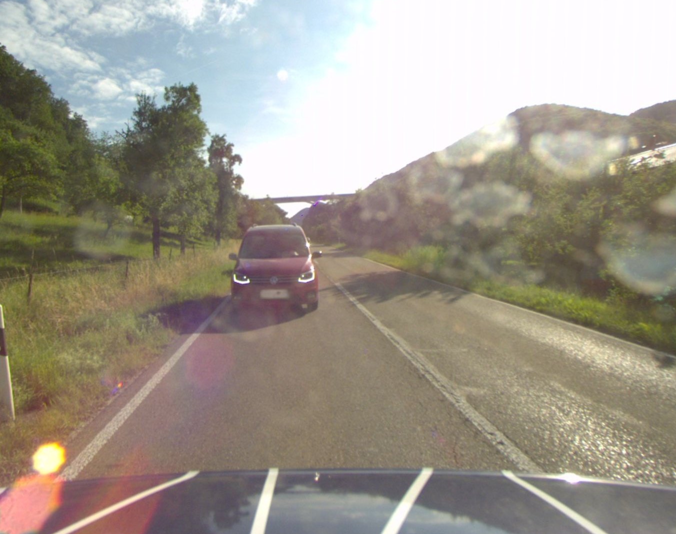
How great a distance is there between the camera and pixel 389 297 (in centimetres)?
1165

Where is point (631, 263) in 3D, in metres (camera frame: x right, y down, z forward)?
(6.05, -0.11, 10.61)

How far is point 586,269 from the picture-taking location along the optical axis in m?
21.6

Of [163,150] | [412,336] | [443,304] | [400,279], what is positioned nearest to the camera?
[412,336]

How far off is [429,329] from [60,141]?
3901 cm

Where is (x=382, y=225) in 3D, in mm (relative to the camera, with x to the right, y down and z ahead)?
(3606, -3701, 40600)

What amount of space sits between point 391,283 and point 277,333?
7.57 metres

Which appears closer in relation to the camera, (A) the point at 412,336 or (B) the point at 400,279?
(A) the point at 412,336

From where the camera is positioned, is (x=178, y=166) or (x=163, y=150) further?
(x=178, y=166)

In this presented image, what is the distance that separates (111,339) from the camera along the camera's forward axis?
640 cm

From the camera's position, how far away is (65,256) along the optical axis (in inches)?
740

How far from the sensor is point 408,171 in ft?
131

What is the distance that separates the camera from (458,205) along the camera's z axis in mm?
18813

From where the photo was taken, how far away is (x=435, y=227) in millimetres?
20173

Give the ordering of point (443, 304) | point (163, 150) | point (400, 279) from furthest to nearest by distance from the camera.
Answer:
point (163, 150)
point (400, 279)
point (443, 304)

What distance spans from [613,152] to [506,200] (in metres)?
16.0

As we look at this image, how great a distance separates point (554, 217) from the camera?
70.3 ft

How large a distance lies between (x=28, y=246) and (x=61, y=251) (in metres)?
1.48

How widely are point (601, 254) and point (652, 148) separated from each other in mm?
19687

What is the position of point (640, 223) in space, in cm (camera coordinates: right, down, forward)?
(601, -91, 1018)

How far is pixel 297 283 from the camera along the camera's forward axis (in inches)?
351

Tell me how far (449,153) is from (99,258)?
17.4m

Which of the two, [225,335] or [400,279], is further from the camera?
[400,279]
